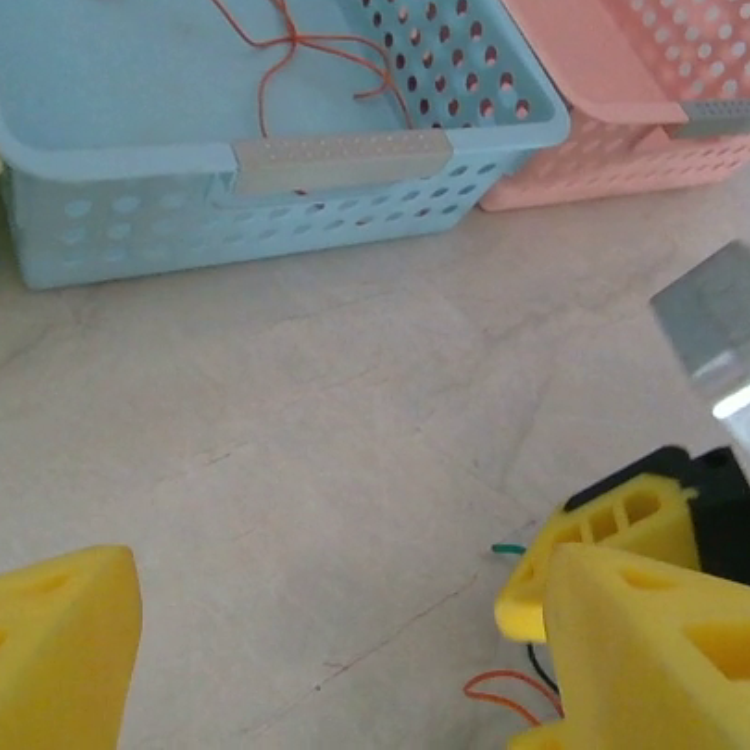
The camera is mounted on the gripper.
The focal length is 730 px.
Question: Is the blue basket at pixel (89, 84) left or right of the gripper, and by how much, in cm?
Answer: 10.6 cm to the left

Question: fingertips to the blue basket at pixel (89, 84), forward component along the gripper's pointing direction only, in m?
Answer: 0.254 m

